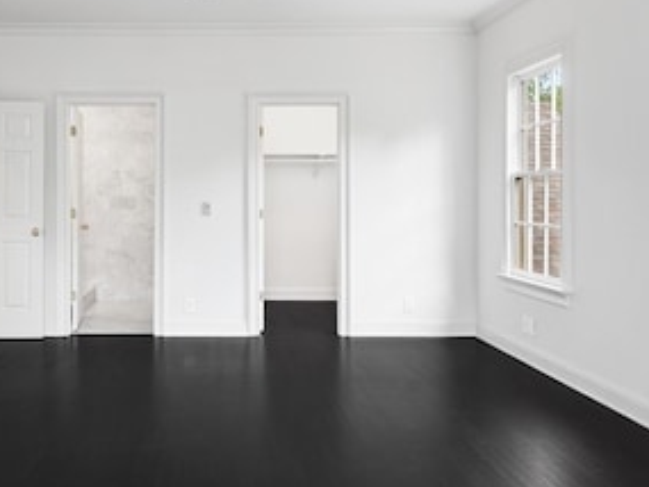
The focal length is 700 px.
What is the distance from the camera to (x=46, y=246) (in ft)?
18.8

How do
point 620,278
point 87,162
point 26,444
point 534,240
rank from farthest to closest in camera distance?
point 87,162
point 534,240
point 620,278
point 26,444

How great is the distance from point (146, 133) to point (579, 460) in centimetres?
581

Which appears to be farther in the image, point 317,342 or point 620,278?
point 317,342

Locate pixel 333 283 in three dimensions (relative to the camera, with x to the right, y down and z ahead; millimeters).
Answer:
(62, 452, 8291)

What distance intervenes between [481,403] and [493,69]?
2882 mm

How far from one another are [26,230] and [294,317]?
280cm

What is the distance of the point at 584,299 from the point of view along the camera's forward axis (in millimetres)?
4619

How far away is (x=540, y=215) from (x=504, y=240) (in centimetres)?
46

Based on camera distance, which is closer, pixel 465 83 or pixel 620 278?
pixel 620 278

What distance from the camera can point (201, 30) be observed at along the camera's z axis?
5.86 m

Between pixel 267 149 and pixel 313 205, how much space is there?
2.80 ft

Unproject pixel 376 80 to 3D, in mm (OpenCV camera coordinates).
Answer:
(421, -1414, 6155)

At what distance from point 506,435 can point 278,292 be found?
475 centimetres

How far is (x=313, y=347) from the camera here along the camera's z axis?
19.0 ft

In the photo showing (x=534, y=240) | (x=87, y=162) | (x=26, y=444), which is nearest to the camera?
(x=26, y=444)

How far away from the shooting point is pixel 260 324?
6.12 meters

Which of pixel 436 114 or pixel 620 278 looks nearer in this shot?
pixel 620 278

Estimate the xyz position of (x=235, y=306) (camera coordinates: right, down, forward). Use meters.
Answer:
(-0.79, 0.54, 6.08)

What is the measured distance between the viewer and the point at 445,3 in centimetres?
555

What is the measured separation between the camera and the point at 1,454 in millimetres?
3176

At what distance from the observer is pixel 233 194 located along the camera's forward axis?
19.7ft

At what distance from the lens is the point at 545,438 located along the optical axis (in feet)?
12.3
